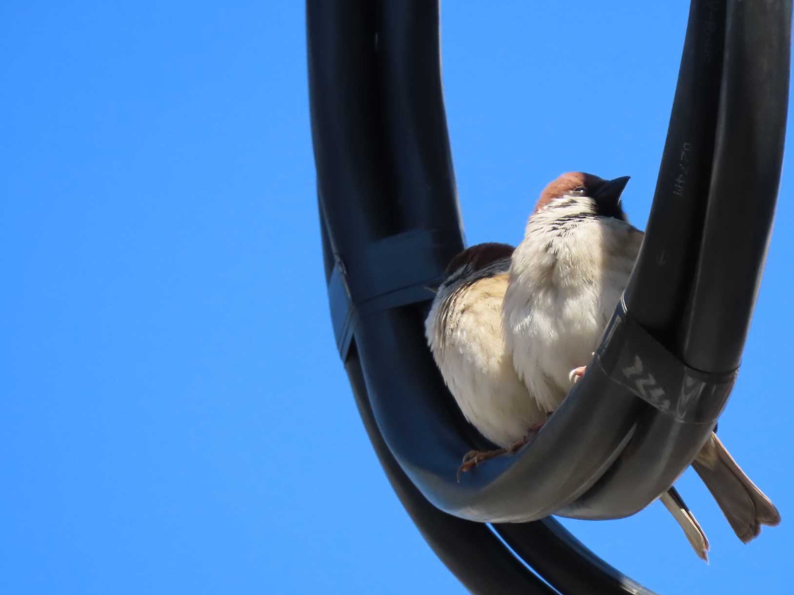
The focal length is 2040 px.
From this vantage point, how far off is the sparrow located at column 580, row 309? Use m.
About 0.66m.

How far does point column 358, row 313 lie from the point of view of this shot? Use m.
About 0.65m.

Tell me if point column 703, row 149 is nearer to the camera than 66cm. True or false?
True.

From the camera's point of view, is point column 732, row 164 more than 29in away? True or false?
False.

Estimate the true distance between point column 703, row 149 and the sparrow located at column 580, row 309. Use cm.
About 21cm.

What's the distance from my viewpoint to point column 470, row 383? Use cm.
About 69cm.

